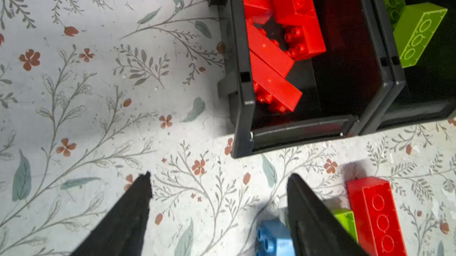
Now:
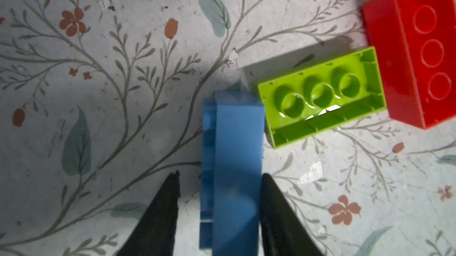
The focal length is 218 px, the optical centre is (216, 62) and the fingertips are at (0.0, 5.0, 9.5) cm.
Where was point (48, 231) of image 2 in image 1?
out of view
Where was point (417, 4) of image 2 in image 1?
[373, 193]
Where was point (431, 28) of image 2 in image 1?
[381, 208]
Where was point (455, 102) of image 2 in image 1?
out of view
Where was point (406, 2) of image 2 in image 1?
[368, 191]
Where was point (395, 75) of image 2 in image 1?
[364, 231]
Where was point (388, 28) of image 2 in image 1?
[360, 203]
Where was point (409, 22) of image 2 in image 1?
[370, 202]
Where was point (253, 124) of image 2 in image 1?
[292, 252]
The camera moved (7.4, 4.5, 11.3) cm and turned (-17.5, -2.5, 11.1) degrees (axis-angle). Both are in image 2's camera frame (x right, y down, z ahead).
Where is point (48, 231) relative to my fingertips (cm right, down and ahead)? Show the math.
Match in image 1: out of view, so can't triangulate
Depth ~ 10.8 cm
Right of the camera ~ -8.4 cm
Down from the camera ~ 7.9 cm
Offset = (right, down, depth) - fingertips = (-8.4, 7.9, 10.8) - (0.0, 5.0, 9.5) = (-8.4, 2.9, 1.3) cm
If I closed now, would that point be between the fingertips? no
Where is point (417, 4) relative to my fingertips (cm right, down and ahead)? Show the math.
Match in image 1: (373, 193)
Lens distortion: small, but non-square pixels can throw off triangulation
Depth ~ 10.9 cm
Right of the camera = (x - centre x) * depth / focal length = (417 - 216) * 10.9 / 218 = 10.1 cm
Down from the camera = (y - centre y) * depth / focal length = (4 - 62) * 10.9 / 218 = -2.9 cm
Offset = (right, down, depth) - fingertips = (10.1, -2.9, 10.9) - (0.0, 5.0, 9.5) = (10.1, -7.9, 1.4) cm
If I closed now, would that point be between the fingertips? no
